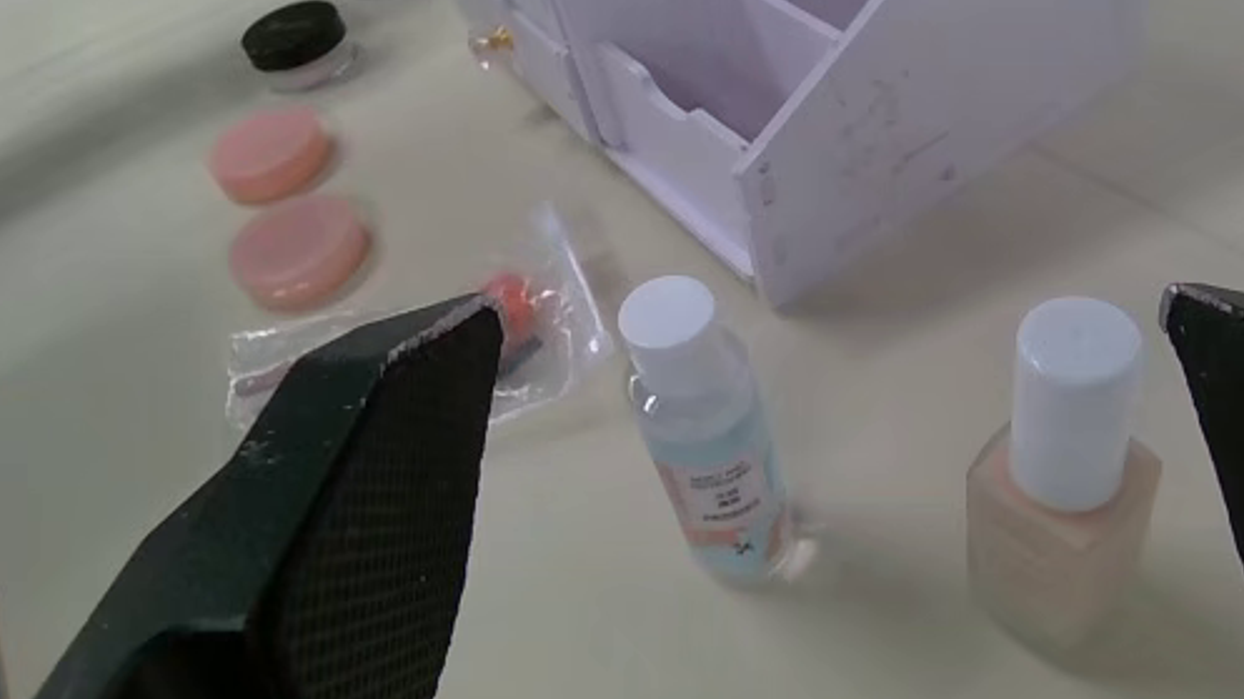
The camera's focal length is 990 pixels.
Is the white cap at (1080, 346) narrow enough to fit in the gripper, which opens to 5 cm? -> yes
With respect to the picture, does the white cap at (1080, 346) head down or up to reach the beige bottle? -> down
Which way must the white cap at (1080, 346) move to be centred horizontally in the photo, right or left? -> left
